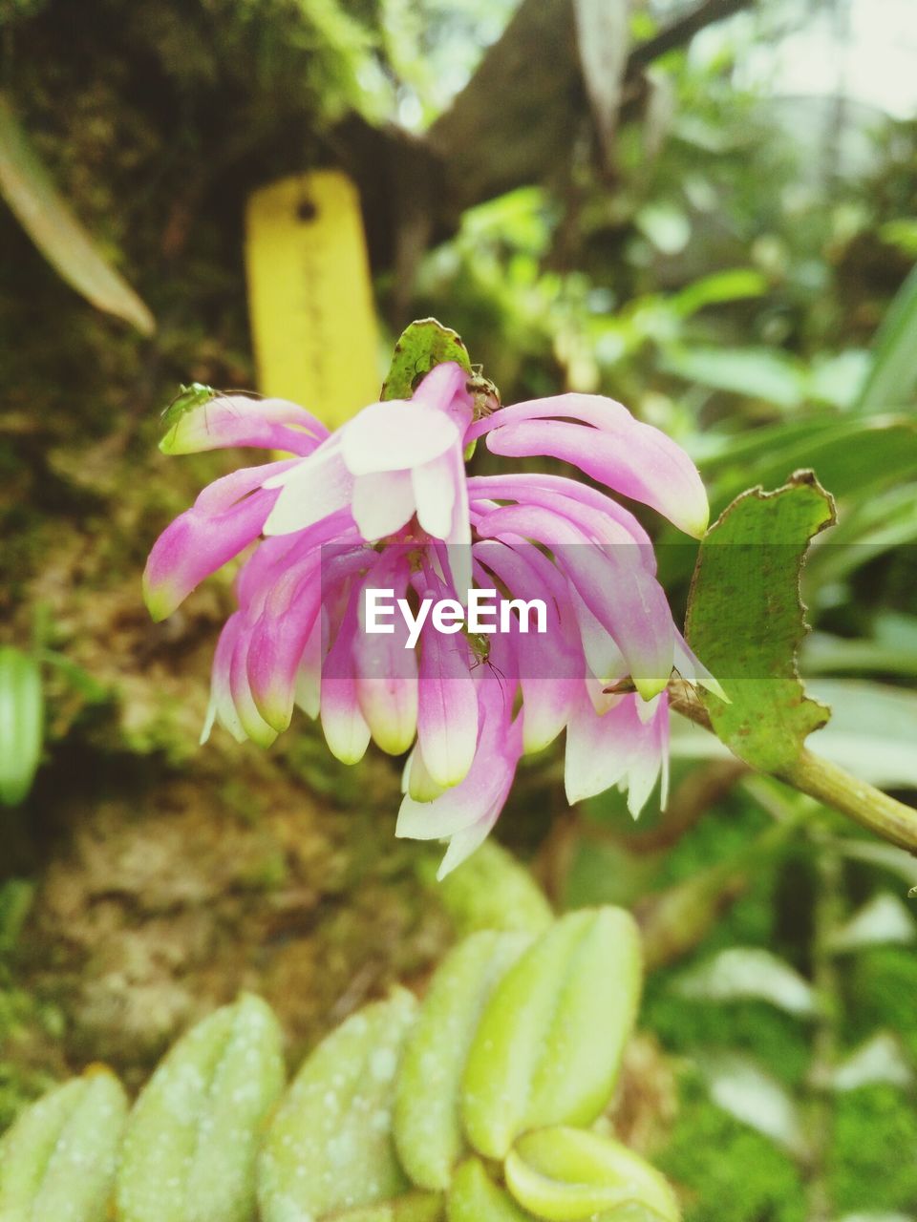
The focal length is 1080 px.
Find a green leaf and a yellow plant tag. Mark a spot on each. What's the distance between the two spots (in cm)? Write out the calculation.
Green leaf: at (758, 619), depth ≈ 11.8 cm
Yellow plant tag: at (312, 295), depth ≈ 19.4 cm
Difference in the image plane ≈ 8.3 cm
Depth difference = 19.4 - 11.8 = 7.6 cm
Total distance = √(difference in the image plane² + depth difference²) = √(8.3² + 7.6²) = 11.3 cm
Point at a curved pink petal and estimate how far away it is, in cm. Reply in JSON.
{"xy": [604, 451], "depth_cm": 11.2}
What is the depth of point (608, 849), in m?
0.246
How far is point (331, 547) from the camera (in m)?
0.118
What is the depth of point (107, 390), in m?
0.206
